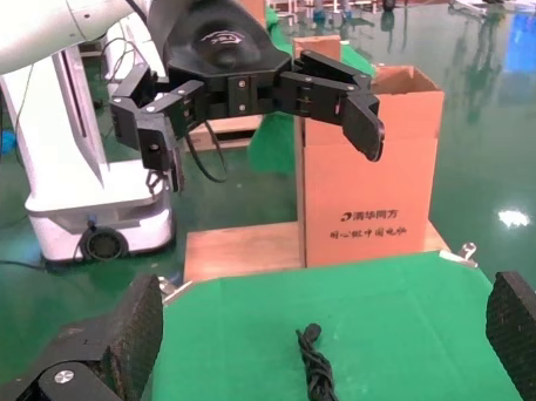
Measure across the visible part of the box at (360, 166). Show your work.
Actual size ≈ 42.0 cm
Edges: (296, 168), (434, 164)
Apparent size = √((434 − 296)² + (168 − 164)²) = 138 px
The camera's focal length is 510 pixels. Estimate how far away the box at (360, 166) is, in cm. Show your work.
Distance = focal length × actual size ÷ apparent size = 510 × 42.0 ÷ 138 = 155.2 cm
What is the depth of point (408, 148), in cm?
152.0
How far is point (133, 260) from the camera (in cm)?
234.5
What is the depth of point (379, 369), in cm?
76.2
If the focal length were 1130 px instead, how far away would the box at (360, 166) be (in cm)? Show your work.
Distance = focal length × actual size ÷ apparent size = 1130 × 42.0 ÷ 138 = 343.9 cm
